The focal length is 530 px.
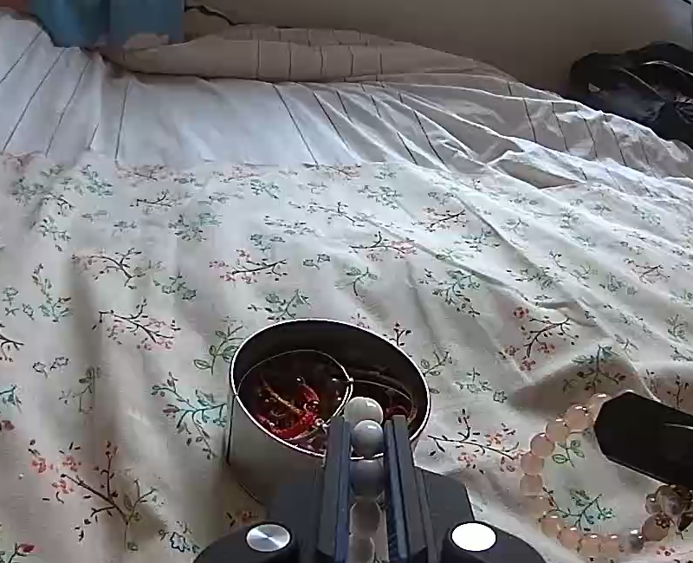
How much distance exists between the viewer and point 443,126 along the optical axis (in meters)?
0.794

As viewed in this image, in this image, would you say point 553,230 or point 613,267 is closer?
point 613,267

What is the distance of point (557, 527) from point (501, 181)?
490 millimetres

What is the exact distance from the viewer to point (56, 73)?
651 millimetres

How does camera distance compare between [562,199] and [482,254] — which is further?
[562,199]

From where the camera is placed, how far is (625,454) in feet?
0.412

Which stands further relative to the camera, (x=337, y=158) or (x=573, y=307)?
(x=337, y=158)

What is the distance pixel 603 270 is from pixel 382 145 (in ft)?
1.211

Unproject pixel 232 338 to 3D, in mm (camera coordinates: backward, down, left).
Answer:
(-325, 35, 71)

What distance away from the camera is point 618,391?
12.12 inches

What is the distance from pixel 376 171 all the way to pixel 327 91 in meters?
0.286

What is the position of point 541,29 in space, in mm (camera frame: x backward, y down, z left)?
(-1126, -612, -466)

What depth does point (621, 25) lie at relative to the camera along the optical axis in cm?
114.7

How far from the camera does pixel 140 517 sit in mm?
205

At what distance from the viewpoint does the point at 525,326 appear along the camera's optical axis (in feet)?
1.188

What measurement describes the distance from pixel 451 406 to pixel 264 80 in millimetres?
721

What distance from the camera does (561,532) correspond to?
0.789ft

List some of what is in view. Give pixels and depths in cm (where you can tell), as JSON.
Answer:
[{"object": "round metal tin", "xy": [328, 407]}, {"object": "white bead bracelet", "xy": [365, 472]}, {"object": "floral bedspread", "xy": [16, 342], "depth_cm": 27.7}]
